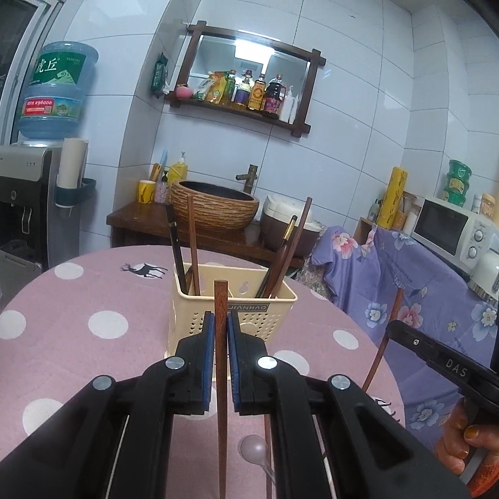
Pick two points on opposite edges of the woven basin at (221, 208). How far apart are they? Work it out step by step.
True span ≈ 33.6 cm
Opposite edges: (172, 199), (254, 215)
Apparent span = sqrt((254 - 172)^2 + (215 - 199)^2) = 84 px
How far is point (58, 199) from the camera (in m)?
0.639
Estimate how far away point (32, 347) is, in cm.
24.6
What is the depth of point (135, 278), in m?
0.495
